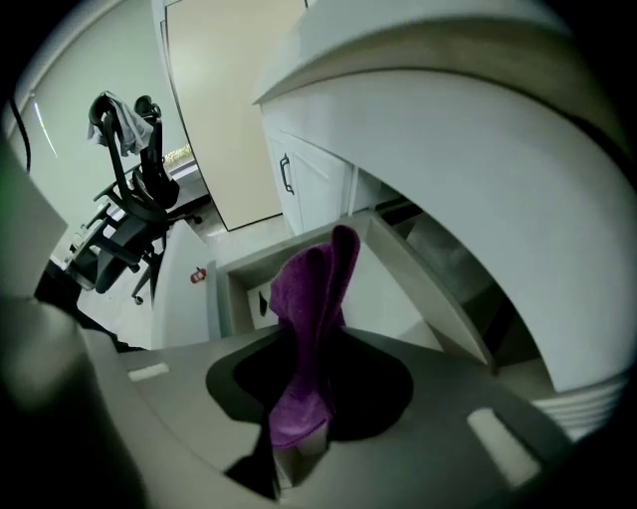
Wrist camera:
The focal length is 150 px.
> How far away from the viewer does the open drawer at x=234, y=278 sit?
[1] 7.2 in
[2] 10.1 in
[3] 14.3 in
1
> What's the camera depth reading for the spot at pixel x=229, y=270?
[1] 3.7 in
[2] 6.7 in
[3] 2.0 in
2
> Find the depth of the spot at pixel x=235, y=149.
[1] 30.4 in
[2] 66.4 in
1
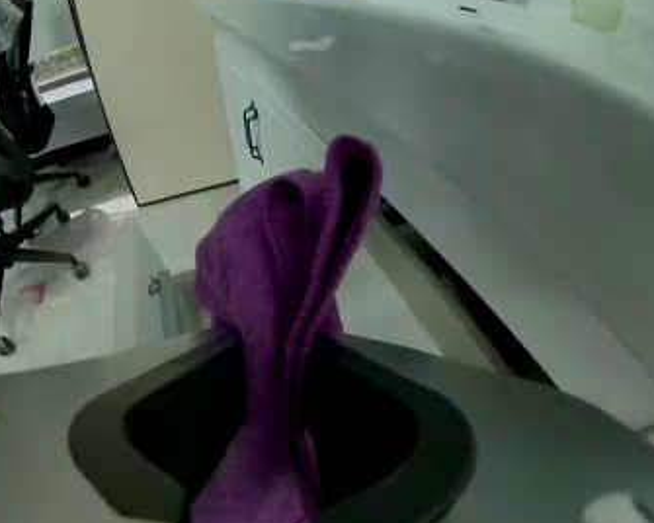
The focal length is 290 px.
> How far away from the viewer does the spot at pixel x=73, y=73 sit?
[1] 45.7 in
[2] 71.2 in
1
> What's the camera depth reading for the cloth at x=284, y=258?
[1] 1.7 in
[2] 3.7 in
[3] 0.8 in
2
> Find the depth of the spot at pixel x=215, y=194.
[1] 46.2 in
[2] 91.1 in
[3] 179.6 in
[4] 23.5 in
1
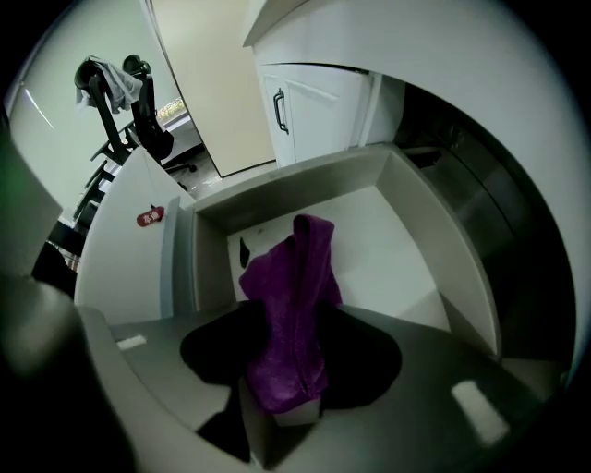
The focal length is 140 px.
> How far away from the viewer does the spot at pixel x=228, y=233 sit?
[1] 9.7 in
[2] 15.0 in
[3] 6.3 in
[4] 4.1 in
3
> What's the camera depth reading for the open drawer at x=406, y=278?
[1] 4.5 in
[2] 9.5 in
1
> Find the depth of the spot at pixel x=357, y=259.
[1] 5.2 in
[2] 9.2 in
1
